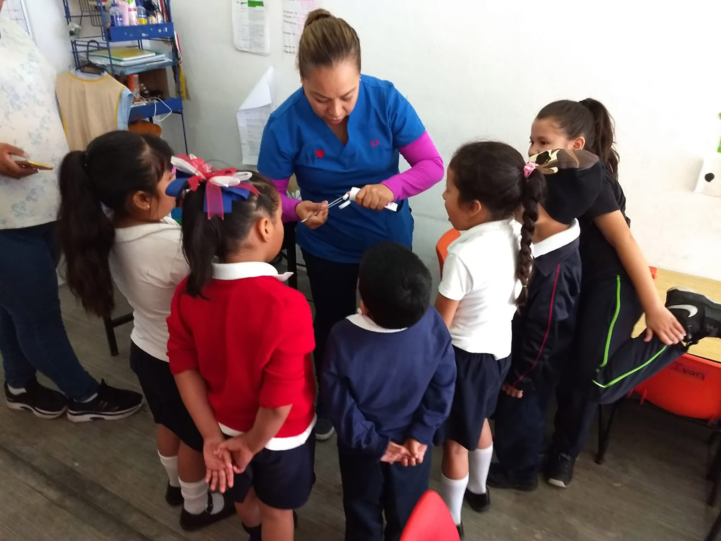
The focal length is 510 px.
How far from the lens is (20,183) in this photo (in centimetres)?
163

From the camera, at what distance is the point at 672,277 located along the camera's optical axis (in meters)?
2.10

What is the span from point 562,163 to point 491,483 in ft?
3.87

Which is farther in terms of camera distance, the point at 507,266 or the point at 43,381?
the point at 43,381

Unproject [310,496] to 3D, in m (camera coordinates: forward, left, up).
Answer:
(1.81, 0.18, -0.80)

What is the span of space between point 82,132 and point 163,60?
677 mm

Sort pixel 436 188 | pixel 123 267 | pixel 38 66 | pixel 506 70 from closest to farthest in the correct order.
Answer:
pixel 123 267 < pixel 38 66 < pixel 506 70 < pixel 436 188

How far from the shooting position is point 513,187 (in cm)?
125

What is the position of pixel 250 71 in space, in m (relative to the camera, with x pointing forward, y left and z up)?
(2.80, 0.60, 1.09)

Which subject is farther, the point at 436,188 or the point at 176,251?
the point at 436,188

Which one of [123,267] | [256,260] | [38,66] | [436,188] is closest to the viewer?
[256,260]

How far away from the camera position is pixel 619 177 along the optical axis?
2113mm

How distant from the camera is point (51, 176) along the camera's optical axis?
5.61 feet

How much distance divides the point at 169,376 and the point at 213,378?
0.90 feet

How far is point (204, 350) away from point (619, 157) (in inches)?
68.1

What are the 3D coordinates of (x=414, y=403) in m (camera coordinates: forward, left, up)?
(1.23, -0.13, -0.32)

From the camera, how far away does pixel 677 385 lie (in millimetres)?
1776

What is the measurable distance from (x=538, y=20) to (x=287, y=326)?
1.66m

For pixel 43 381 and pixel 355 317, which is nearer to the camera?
pixel 355 317

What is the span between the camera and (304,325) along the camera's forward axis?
3.59ft

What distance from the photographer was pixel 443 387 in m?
1.25

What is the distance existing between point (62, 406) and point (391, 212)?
1.59m

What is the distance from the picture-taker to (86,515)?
1.72 m
